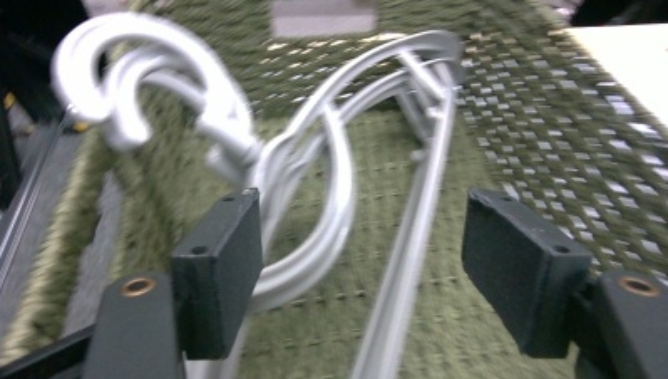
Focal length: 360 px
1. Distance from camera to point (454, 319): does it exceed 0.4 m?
No
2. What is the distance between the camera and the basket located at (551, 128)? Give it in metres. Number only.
0.229
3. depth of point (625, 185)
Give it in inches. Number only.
7.2
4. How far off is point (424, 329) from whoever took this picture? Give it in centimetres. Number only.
21.8
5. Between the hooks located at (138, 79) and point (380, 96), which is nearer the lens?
hooks located at (138, 79)
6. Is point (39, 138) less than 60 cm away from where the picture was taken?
No
